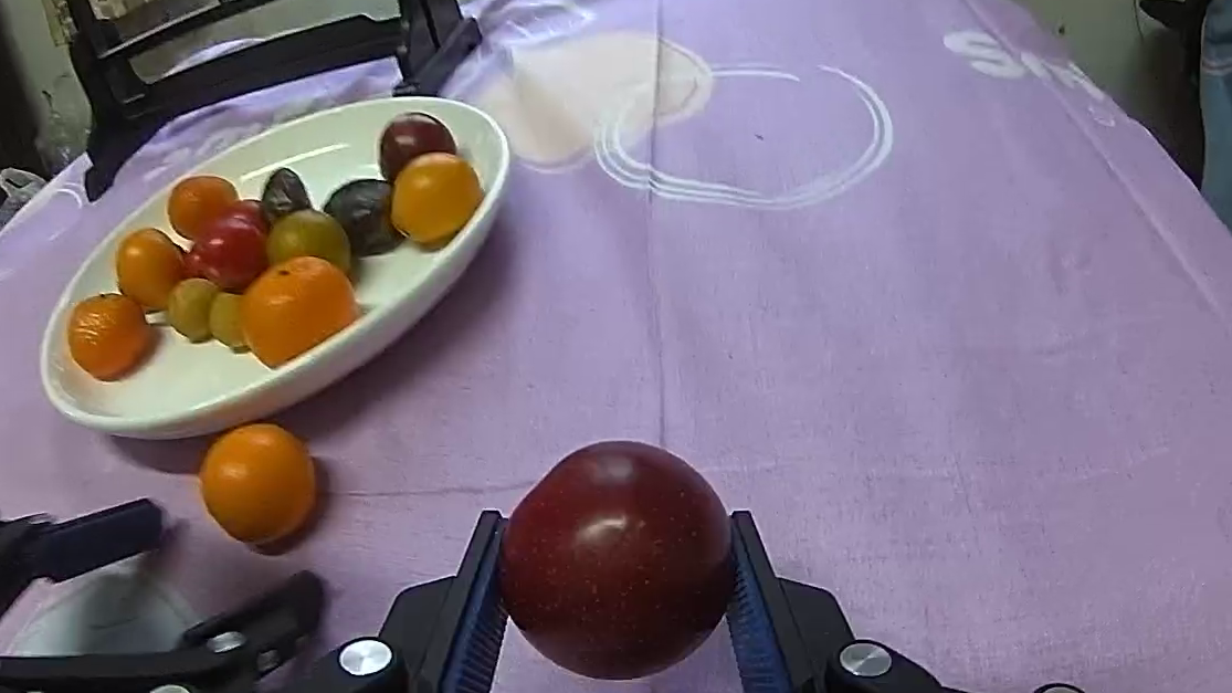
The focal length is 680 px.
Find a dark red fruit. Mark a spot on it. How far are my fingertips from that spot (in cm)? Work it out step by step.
Where the fingertips would meet: at (624, 546), depth ~ 12.9 cm
Dark red fruit: at (617, 575), depth ~ 9.4 cm
Ahead = object depth - fingertip depth = 9.4 - 12.9 = -3.5 cm
Right of the fingertips ~ -0.1 cm
Down from the fingertips ~ -0.6 cm
Distance = sqrt(ahead**2 + right**2 + down**2) = sqrt((-3.5)**2 + (-0.1)**2 + (-0.6)**2) = 3.6 cm
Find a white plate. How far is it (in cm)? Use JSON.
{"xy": [255, 390], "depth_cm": 19.7}
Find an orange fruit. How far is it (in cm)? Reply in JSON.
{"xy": [255, 475], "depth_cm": 18.4}
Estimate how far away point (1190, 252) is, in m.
0.221
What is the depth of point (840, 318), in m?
0.226
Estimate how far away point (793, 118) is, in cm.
32.0
